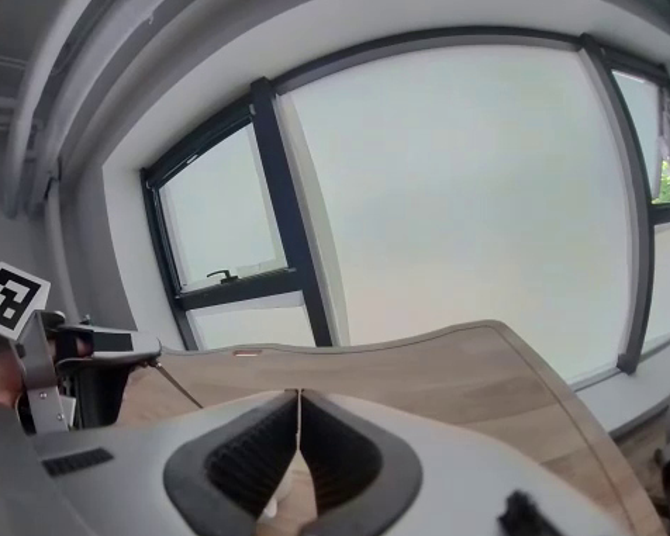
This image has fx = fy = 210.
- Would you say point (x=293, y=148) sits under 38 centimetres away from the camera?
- No
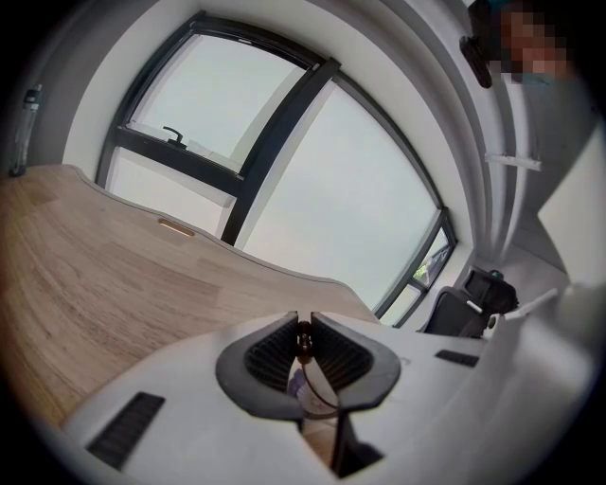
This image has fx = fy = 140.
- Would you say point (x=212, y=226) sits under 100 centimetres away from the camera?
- Yes
